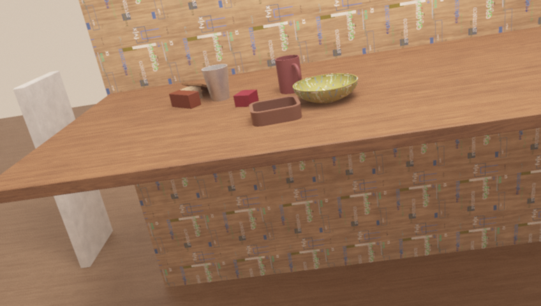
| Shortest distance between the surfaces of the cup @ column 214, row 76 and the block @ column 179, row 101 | 0.032m |
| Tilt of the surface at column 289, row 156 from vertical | 0° |
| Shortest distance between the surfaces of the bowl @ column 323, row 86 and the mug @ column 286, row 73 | 0.019m |
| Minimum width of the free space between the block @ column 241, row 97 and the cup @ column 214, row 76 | 0.069m |
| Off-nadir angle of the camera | 68° |
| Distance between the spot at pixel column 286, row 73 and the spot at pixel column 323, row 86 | 0.113m |
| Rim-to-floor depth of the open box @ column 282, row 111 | 0.026m |
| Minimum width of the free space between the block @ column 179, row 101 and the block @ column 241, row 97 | 0.131m |
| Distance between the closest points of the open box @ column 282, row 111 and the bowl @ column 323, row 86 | 0.010m |
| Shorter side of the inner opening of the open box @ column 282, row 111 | 0.083m |
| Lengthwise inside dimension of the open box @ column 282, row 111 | 0.103m |
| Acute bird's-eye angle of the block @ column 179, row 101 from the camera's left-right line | 40° |
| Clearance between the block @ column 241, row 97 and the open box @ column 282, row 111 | 0.086m |
